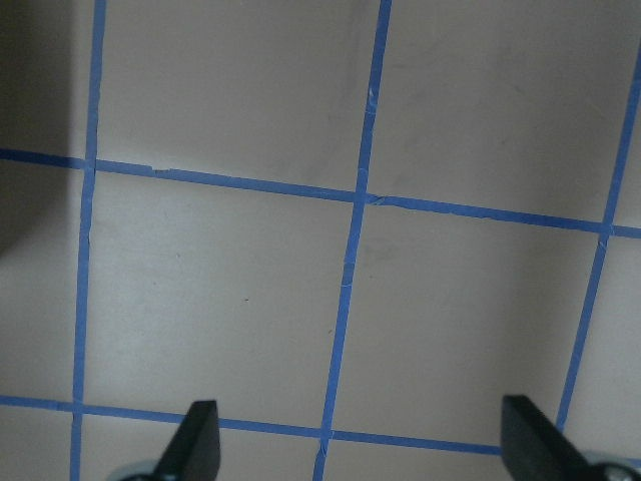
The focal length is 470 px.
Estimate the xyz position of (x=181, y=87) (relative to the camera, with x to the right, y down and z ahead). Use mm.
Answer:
(-125, -138, 414)

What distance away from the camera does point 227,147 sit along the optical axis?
42.3 centimetres

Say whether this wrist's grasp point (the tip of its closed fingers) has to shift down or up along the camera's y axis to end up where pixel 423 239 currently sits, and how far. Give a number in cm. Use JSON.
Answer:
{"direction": "up", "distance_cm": 6.0}

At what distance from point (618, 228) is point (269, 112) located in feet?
1.141

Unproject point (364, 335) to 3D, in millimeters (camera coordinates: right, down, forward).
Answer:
(41, 90, 449)

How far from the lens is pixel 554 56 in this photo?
0.421 metres

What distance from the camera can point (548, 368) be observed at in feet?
1.504

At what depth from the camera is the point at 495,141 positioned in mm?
429

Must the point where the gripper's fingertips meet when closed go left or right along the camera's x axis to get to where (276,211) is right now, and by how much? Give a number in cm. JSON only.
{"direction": "left", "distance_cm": 5.4}

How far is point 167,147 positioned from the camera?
1.379 ft

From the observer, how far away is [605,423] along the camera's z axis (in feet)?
1.537

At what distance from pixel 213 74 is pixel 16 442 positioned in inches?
15.72

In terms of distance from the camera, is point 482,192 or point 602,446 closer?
point 482,192

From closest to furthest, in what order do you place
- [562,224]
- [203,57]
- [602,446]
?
1. [203,57]
2. [562,224]
3. [602,446]

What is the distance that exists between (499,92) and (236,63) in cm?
23.9

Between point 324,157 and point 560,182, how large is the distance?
0.223 meters

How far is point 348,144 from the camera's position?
42.6 cm

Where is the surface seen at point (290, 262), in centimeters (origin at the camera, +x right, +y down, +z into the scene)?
(-2.9, 1.9, 43.9)

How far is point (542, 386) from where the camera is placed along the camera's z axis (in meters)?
0.461

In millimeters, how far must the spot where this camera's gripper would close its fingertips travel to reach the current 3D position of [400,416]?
328

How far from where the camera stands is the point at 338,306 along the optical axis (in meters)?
0.445

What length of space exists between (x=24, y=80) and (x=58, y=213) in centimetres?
11.9

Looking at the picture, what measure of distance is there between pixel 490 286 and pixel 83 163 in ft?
1.290

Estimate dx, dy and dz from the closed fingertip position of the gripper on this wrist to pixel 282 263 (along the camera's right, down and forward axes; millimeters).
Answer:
(-49, -38, 278)

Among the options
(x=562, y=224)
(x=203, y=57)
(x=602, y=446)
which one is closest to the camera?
(x=203, y=57)

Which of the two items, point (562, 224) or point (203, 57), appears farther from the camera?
point (562, 224)
